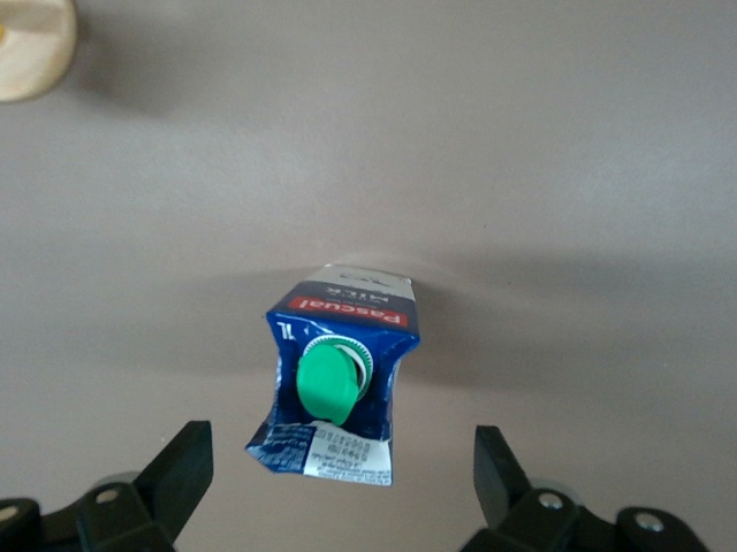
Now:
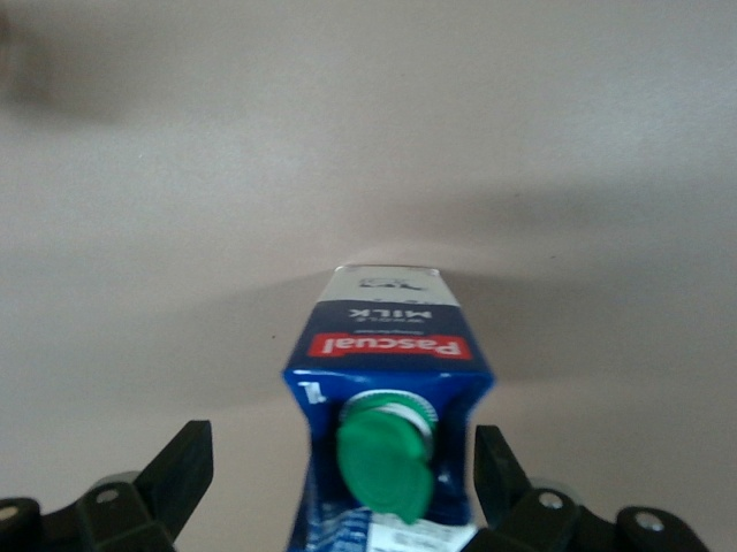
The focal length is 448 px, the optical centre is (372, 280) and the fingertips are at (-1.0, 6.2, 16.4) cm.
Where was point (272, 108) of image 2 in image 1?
[292, 124]
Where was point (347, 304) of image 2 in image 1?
[325, 284]
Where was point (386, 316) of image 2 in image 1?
[353, 295]
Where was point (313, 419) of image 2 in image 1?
[283, 349]
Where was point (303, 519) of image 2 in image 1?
[265, 423]
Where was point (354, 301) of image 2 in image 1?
[331, 284]
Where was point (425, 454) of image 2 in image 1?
[359, 384]
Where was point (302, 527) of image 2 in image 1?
[263, 429]
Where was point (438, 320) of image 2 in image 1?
[393, 303]
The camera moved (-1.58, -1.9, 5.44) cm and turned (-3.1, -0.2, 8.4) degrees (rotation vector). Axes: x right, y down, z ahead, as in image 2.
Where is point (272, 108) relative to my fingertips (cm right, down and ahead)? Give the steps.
In image 1: (292, 124)
Lens distortion: small
With the camera's turn undone = (292, 124) rotated by (3.1, 0.2, -8.4) degrees = (268, 110)
Parallax in x = 268 - 272 = -4 px, too small to triangulate
Estimated depth ≈ 30.7 cm
Right of the camera = (x - centre x) · depth / focal length = (272 - 372) · 30.7 / 448 = -6.9 cm
Down from the camera = (y - centre y) · depth / focal length = (108 - 280) · 30.7 / 448 = -11.8 cm
Offset = (right, down, depth) - fingertips = (-6.9, -11.8, 30.7) - (-1.0, 6.2, 16.4) = (-5.9, -18.0, 14.3) cm
If I closed now, would that point be between the fingertips? no
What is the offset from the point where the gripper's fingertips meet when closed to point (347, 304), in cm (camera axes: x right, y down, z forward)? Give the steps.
In image 1: (325, 284)
Lens distortion: small
With the camera's turn undone = (325, 284) rotated by (3.1, 0.2, -8.4) degrees = (326, 267)
Parallax in y = 267 - 304 = -37 px
Pixels from centre = 267 - 280 = -13 px
Depth = (focal length · move down - pixels from centre · move ahead) / parallax = (448 · (-1.9) - (-13) · 5.44) / (-37) = (-851.2 - (-70.72)) / (-37) = -780.48 / (-37) = 21.1 cm
Right of the camera = (x - centre x) · depth / focal length = (347 - 372) · 21.1 / 448 = -1.2 cm
Down from the camera = (y - centre y) · depth / focal length = (304 - 280) · 21.1 / 448 = 1.1 cm
Offset = (right, down, depth) - fingertips = (-1.2, 1.1, 21.1) - (-1.0, 6.2, 16.4) = (-0.2, -5.1, 4.7) cm
If I closed now, would that point be between the fingertips? no
